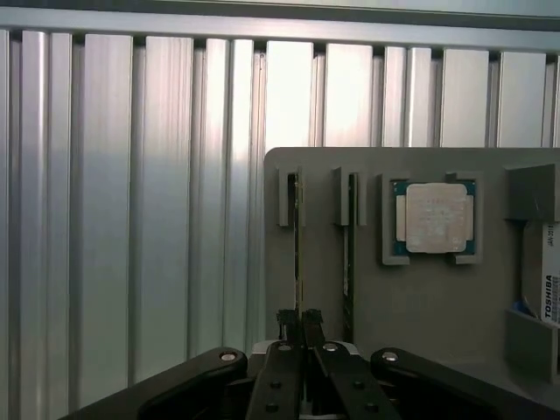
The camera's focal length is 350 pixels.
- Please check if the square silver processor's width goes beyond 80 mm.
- No
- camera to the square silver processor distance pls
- Approximately 213 mm.
